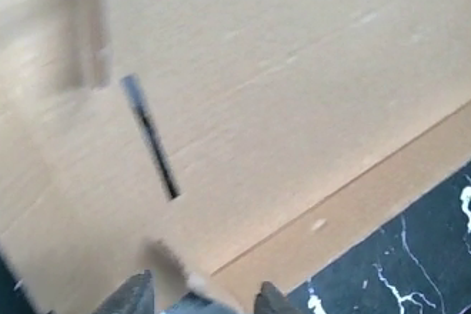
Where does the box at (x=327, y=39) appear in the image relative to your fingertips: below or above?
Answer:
above
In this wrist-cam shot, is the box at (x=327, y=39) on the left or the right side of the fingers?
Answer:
right
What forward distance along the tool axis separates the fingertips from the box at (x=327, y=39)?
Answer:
11.8 cm
